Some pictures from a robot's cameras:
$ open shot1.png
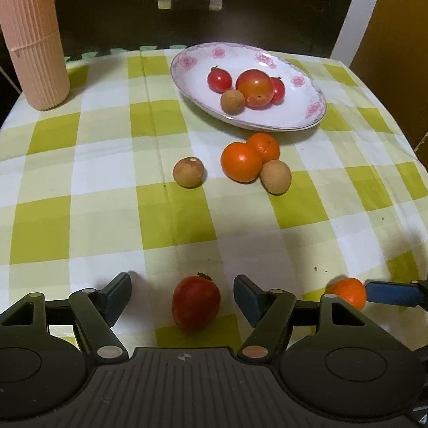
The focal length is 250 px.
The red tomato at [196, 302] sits 136mm from the camera.
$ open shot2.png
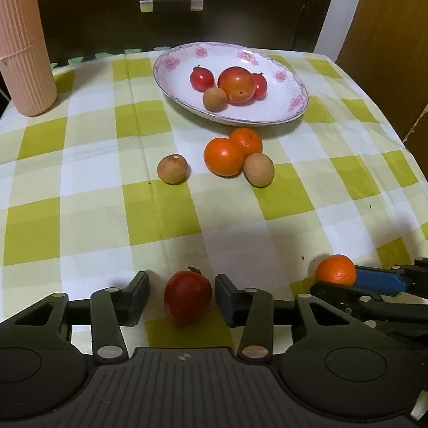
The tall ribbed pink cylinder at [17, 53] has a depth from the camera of 155mm.
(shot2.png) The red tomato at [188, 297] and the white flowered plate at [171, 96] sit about 178mm from each other.
